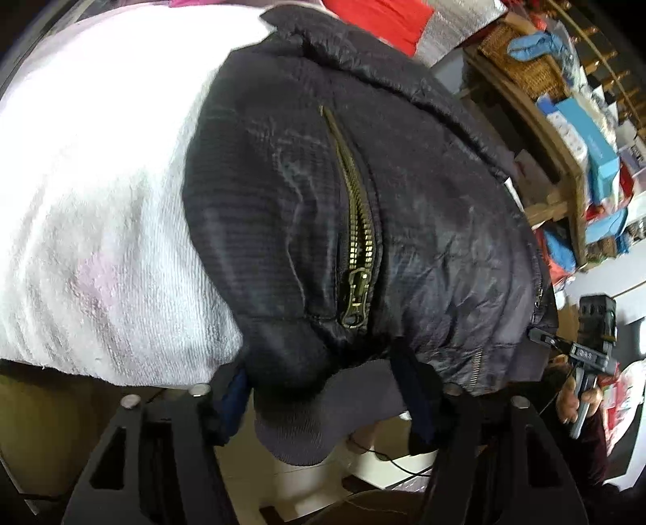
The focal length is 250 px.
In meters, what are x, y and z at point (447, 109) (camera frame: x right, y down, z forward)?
(0.159, -0.214, 0.233)

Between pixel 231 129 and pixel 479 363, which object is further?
pixel 479 363

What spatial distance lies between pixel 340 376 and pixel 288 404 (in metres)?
0.028

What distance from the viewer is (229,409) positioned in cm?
7.0

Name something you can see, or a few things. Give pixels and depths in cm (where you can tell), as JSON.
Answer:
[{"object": "black quilted jacket", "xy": [282, 210], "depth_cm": 9.1}, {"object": "brass pocket zipper", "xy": [355, 242], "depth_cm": 9.9}, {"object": "wooden shelf", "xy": [561, 170]}]

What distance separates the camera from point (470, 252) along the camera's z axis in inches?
5.47

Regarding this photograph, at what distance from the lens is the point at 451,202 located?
0.141 m

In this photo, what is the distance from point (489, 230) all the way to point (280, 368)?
0.588ft

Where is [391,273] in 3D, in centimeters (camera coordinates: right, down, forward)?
(3.0, -0.2, 10.8)

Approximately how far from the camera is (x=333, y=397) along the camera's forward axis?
0.105 meters

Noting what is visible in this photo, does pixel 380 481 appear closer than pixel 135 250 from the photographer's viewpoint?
No

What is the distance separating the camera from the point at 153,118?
0.097 metres

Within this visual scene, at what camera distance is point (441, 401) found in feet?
0.219

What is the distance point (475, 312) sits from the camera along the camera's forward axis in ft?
0.531

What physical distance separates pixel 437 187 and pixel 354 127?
0.066 m

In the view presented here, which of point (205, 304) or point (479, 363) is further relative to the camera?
point (479, 363)

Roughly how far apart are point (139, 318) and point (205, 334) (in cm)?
3.3

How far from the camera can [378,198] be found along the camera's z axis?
109 mm
